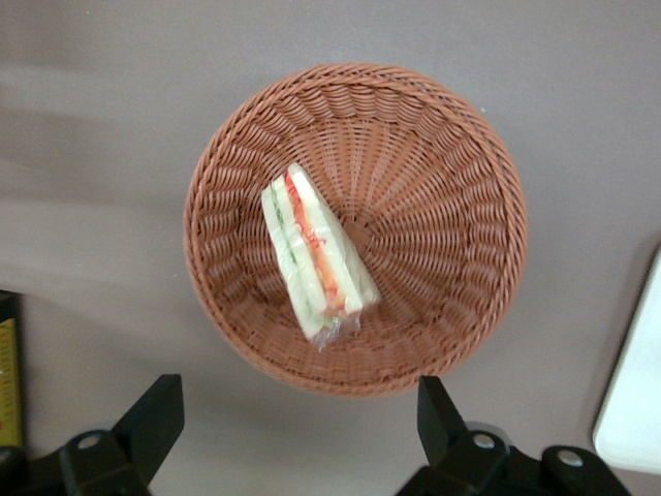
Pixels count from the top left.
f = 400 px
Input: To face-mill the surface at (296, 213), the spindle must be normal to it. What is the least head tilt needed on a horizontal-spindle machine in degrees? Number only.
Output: 43
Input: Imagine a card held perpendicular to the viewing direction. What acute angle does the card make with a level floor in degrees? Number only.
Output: 15
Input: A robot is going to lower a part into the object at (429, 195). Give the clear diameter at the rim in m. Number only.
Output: 0.273
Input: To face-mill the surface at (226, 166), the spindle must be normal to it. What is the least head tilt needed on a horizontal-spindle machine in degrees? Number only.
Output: 29
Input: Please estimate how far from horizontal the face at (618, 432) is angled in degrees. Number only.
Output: 0
